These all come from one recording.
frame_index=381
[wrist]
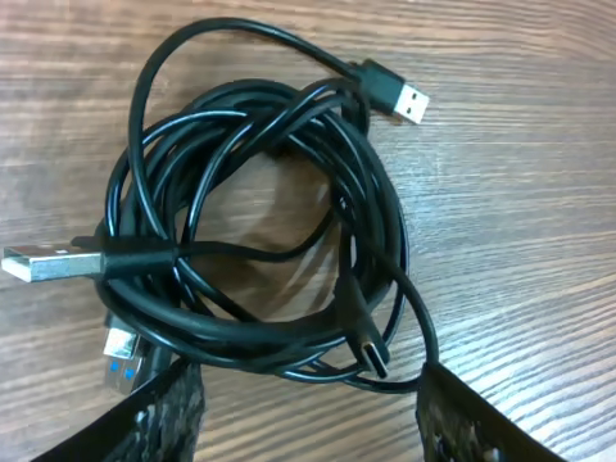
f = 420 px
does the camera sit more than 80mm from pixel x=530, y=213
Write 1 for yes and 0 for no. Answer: 1
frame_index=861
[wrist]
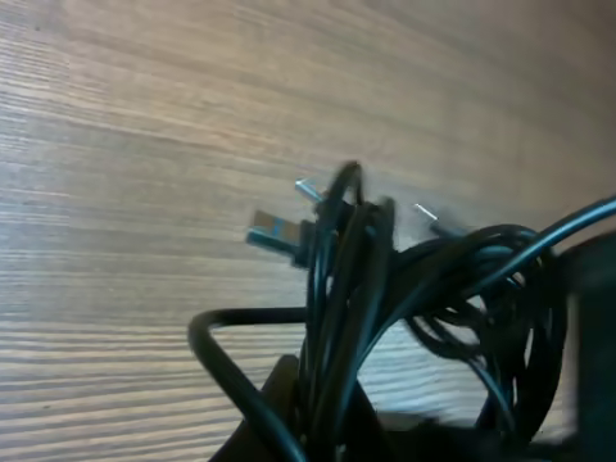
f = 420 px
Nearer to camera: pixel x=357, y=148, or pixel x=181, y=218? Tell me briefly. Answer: Pixel x=181, y=218, I think.
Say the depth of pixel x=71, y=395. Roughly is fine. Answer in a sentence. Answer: It's roughly 247mm from the lens.
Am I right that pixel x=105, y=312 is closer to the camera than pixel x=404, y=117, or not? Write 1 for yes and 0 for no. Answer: 1
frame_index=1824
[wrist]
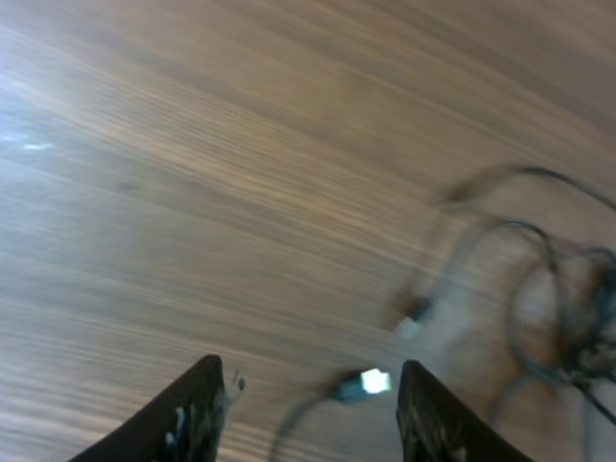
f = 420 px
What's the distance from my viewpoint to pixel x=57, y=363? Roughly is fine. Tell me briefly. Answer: Looks like 213mm.
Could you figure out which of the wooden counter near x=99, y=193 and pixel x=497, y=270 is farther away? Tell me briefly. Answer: Pixel x=497, y=270, I'd say.
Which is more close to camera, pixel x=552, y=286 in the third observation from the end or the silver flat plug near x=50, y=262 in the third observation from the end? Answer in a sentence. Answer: The silver flat plug near x=50, y=262 in the third observation from the end is nearer the lens.
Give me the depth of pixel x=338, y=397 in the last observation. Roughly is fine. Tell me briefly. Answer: Roughly 251mm from the viewpoint.
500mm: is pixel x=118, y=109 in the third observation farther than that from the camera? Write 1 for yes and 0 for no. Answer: 0
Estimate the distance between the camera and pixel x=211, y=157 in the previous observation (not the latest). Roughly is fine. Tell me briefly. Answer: 295mm or so.
